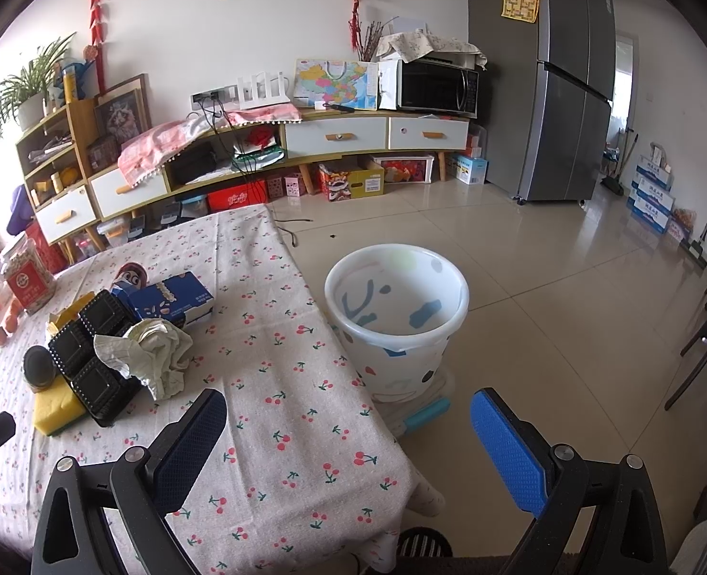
> When you look at this photo, can you tell me which of the two, the spot at pixel [296, 267] or the spot at pixel [466, 220], is positioned farther away from the camera that took it?
the spot at pixel [466, 220]
> Who's closer to the camera, the spot at pixel [449, 315] or the spot at pixel [402, 345]?
the spot at pixel [402, 345]
> Of the two, the spot at pixel [380, 96] and the spot at pixel [395, 283], which one is farther back?
the spot at pixel [380, 96]
> depth of the spot at pixel [408, 426]
Use millimetres. No need to be exact.
approximately 414 mm
